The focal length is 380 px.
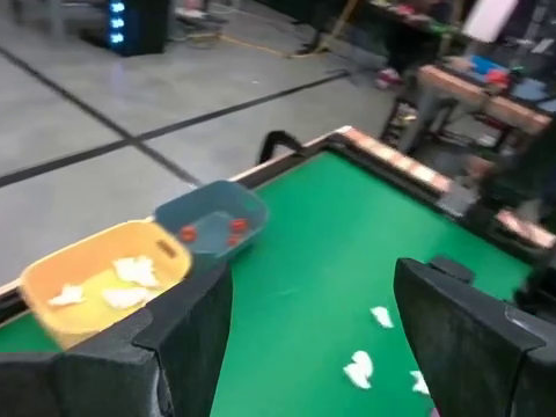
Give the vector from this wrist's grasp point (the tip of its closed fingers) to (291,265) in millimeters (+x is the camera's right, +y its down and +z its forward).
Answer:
(9, 65, 448)

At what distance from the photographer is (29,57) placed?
8.186ft

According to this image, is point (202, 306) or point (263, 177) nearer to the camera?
point (202, 306)

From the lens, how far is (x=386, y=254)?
640 mm

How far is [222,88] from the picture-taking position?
9.598ft

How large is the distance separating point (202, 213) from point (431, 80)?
1.696 metres

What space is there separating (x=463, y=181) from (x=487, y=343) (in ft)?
2.965

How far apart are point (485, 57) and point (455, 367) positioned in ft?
8.443

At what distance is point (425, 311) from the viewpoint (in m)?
0.087

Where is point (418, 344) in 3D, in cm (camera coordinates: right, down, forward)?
(3.4, 3.3, 9.1)

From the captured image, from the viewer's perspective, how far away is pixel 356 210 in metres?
0.719

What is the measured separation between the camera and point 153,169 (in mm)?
1920

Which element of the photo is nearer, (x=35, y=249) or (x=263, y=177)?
(x=263, y=177)

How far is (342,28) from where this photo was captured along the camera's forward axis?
163.79 inches

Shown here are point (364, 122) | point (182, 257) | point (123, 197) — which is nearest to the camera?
point (182, 257)

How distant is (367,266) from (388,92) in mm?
3729

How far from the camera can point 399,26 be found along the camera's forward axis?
146.16 inches

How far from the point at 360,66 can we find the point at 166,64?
2360mm

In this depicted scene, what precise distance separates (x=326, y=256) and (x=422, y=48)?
12.454ft

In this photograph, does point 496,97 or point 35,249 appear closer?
point 35,249

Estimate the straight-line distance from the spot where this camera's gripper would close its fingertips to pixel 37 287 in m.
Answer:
0.374

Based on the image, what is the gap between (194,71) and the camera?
3.051m

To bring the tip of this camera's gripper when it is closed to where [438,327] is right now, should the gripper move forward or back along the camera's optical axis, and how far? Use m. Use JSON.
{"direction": "back", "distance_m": 0.028}

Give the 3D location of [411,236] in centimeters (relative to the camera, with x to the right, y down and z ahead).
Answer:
(25.1, 5.3, 70.2)

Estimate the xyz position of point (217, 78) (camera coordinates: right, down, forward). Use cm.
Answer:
(-49.5, -106.1, 306.5)

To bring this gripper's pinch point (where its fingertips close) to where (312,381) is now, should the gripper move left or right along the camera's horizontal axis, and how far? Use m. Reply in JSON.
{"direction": "right", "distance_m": 0.028}

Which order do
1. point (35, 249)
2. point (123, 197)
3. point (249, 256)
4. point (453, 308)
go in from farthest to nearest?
point (123, 197), point (35, 249), point (249, 256), point (453, 308)
